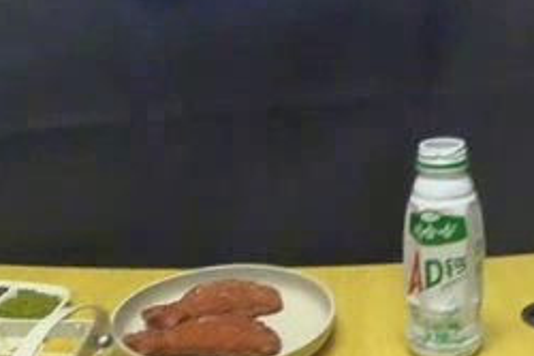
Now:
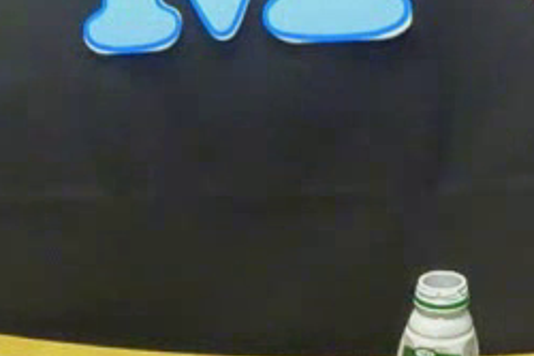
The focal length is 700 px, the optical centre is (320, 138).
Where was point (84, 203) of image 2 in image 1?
[100, 126]
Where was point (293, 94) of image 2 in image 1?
[294, 9]
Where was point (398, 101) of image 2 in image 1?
[392, 11]
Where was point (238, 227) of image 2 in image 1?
[248, 139]
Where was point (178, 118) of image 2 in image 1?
[187, 38]
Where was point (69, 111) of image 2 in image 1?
[83, 40]
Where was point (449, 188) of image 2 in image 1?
[445, 90]
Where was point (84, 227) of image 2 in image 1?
[100, 150]
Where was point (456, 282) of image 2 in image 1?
[454, 144]
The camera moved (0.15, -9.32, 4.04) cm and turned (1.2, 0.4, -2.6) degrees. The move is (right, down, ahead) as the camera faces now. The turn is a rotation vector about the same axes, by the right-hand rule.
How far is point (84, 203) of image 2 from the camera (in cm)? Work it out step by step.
Match in image 1: (100, 126)
Lens distortion: too large to triangulate
Estimated depth ~ 74.0 cm
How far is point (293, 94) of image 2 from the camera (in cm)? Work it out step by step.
Match in image 1: (294, 9)
Lens distortion: too large to triangulate
Estimated depth ~ 70.2 cm
